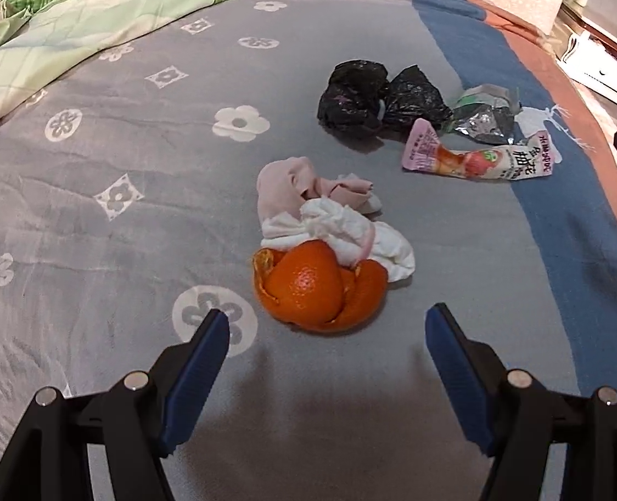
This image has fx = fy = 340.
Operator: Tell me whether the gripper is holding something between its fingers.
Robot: No, the gripper's fingers are open and empty.
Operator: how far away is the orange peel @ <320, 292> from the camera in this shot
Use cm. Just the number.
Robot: 15.8
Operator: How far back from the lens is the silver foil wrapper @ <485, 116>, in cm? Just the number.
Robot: 25.1
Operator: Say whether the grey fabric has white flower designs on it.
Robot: Yes, it does.
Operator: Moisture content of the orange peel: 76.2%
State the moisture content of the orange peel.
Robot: The moisture content of the orange peel is 76.2%.
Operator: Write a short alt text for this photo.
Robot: A gripper reaches toward orange peel, crumpled cloth-like pieces and wrappers lying on a patterned grey fabric.
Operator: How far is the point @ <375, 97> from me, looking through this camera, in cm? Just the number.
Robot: 24.9
